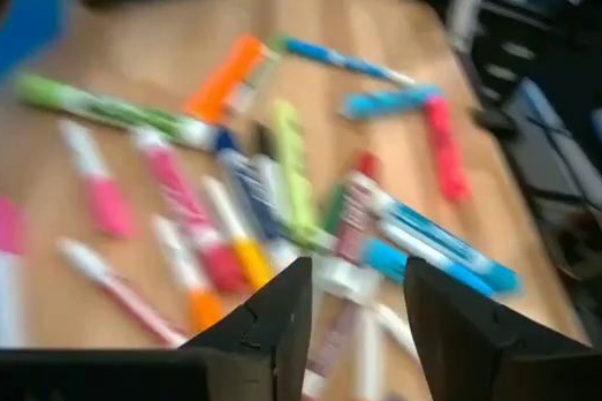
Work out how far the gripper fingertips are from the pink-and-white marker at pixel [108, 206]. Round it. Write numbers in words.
Seventeen centimetres
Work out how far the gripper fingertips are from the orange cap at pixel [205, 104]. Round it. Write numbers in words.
Twenty-one centimetres
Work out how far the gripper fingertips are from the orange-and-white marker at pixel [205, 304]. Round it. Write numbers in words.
Twelve centimetres
